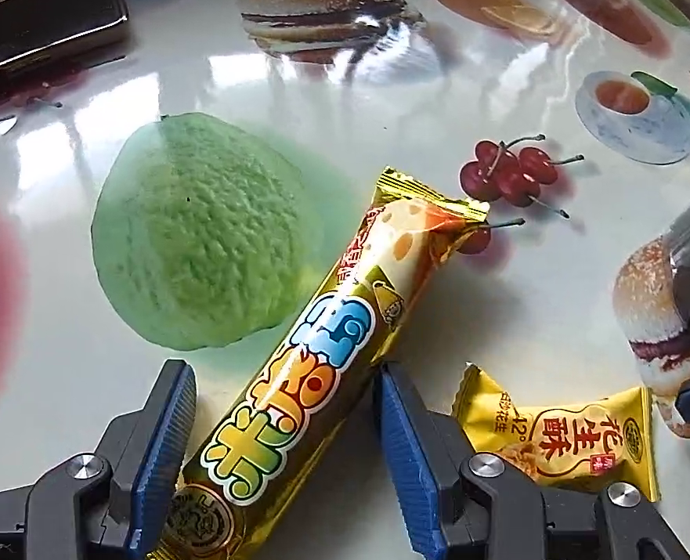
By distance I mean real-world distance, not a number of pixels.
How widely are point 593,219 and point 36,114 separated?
0.229 meters

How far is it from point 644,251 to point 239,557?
18.2 centimetres

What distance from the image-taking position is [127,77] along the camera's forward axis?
0.172 meters

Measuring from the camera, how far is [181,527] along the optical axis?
91mm

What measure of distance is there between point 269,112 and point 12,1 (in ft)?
0.561

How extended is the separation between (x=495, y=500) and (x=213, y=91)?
0.169m

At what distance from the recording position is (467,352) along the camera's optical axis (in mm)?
141

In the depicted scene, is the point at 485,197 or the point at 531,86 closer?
the point at 485,197

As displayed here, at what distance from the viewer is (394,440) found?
0.101 m

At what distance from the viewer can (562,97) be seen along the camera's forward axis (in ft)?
0.686

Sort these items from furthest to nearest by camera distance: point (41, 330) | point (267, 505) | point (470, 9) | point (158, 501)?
point (470, 9)
point (41, 330)
point (267, 505)
point (158, 501)

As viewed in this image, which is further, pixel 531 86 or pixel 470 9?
pixel 470 9

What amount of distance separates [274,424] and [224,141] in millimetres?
106

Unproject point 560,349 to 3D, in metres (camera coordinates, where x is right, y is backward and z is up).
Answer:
(0.071, -0.147, -0.023)

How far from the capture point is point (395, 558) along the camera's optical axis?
11.2 centimetres

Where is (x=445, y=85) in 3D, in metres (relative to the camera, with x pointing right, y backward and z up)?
(0.046, -0.196, 0.084)

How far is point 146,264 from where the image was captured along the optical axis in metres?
0.137

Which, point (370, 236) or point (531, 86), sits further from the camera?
point (531, 86)

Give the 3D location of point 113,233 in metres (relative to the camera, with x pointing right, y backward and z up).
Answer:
(-0.073, -0.140, 0.014)

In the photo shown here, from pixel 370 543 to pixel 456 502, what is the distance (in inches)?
2.02

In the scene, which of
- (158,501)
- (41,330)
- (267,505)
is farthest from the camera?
(41,330)

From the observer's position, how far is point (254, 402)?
0.105m

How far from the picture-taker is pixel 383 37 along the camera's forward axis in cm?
20.7
